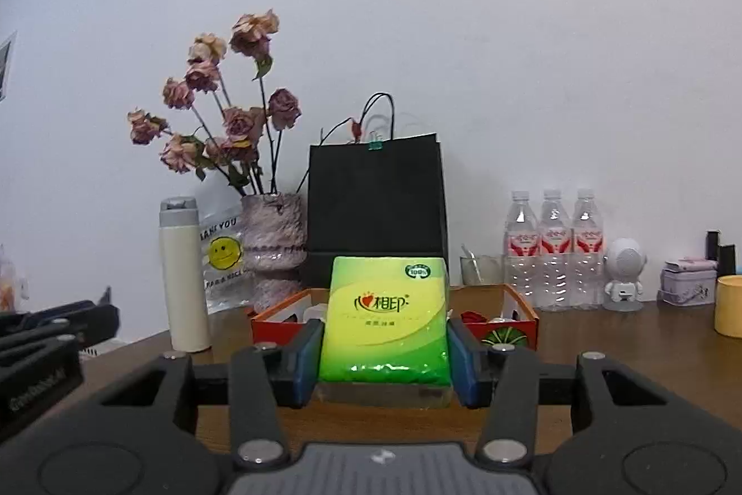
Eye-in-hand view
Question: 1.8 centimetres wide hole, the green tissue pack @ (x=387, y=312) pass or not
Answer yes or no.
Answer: no

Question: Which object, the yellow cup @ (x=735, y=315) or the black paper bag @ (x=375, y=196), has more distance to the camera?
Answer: the black paper bag

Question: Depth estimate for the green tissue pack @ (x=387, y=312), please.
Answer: around 13.6 centimetres

